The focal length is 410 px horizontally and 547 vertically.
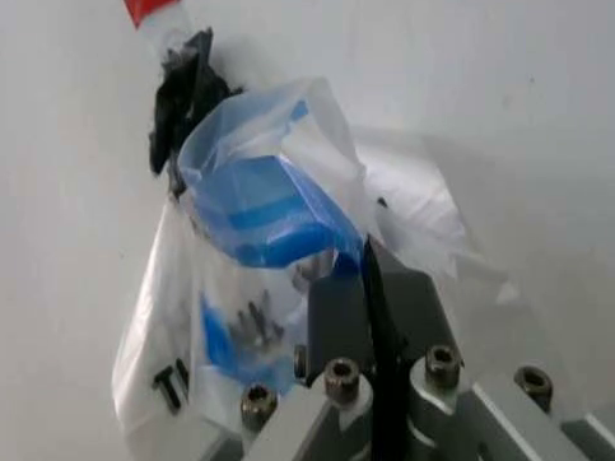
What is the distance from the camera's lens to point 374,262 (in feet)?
0.40

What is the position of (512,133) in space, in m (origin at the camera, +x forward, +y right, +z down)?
(0.292, 0.146, -0.052)

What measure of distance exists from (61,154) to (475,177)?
0.39 meters

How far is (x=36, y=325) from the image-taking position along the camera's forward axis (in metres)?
0.45

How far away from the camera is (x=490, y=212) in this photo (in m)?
0.30

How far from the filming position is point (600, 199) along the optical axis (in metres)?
0.28

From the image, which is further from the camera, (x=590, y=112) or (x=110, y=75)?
(x=110, y=75)

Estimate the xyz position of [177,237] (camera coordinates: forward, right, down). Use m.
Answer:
(0.360, -0.112, 0.005)

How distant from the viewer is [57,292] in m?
0.44

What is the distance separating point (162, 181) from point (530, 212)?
1.014 feet

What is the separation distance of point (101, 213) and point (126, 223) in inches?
1.20

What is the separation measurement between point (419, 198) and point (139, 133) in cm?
26.2

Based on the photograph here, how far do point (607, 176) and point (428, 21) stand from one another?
14.8 cm

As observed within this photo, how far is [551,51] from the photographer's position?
0.920 ft

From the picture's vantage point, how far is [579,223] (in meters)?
0.28

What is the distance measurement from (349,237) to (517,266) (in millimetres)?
220

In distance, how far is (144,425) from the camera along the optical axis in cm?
37.0

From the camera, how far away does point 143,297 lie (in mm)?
375

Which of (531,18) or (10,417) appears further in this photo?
(10,417)

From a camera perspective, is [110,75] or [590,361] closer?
[590,361]

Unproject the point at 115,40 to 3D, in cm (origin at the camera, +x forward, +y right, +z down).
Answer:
(38.9, -17.6, -13.1)
